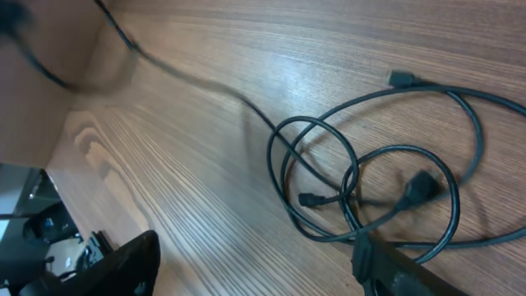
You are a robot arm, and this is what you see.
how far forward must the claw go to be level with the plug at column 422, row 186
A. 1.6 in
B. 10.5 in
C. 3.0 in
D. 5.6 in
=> D
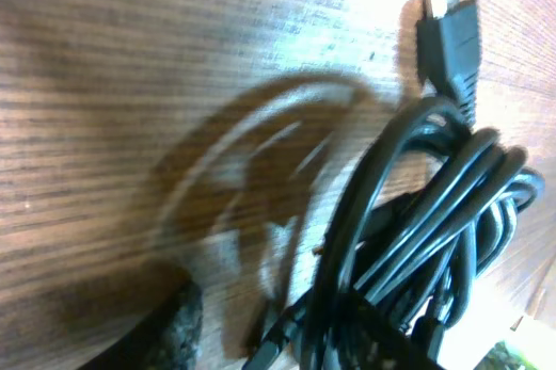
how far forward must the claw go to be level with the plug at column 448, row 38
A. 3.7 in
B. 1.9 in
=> B
